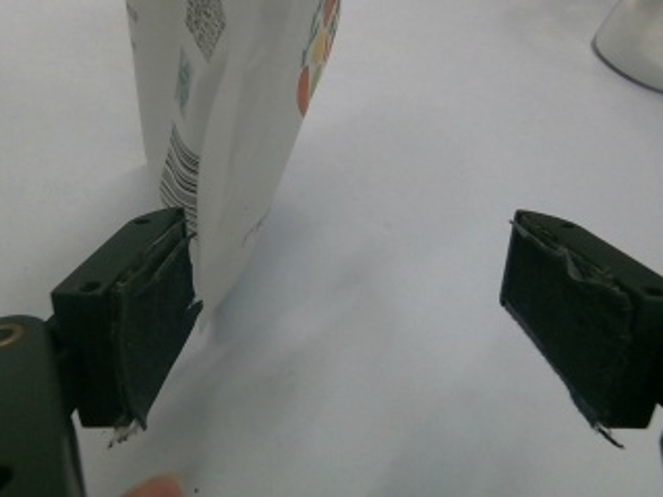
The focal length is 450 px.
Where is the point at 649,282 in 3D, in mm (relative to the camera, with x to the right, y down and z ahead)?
(51, 6, 74)

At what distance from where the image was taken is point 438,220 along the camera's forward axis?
0.18 m

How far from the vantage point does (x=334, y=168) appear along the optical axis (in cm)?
18.2

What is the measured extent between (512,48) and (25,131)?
0.28m

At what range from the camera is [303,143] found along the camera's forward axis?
0.615ft

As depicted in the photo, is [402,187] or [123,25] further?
[123,25]

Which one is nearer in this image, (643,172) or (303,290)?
(303,290)

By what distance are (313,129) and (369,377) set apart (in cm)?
11.1

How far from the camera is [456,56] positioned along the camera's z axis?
26.6 centimetres

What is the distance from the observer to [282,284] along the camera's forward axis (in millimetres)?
143

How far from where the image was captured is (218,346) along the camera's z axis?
0.13m

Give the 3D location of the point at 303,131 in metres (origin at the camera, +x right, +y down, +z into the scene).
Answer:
(-0.012, -0.050, 0.193)

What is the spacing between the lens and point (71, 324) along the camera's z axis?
6.8 centimetres

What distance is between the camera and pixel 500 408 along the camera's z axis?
13.4 centimetres

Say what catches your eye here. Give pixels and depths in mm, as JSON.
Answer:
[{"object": "bag", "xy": [233, 104], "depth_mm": 85}]

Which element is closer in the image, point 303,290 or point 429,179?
point 303,290

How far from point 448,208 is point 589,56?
210 mm

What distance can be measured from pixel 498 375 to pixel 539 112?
0.17 metres
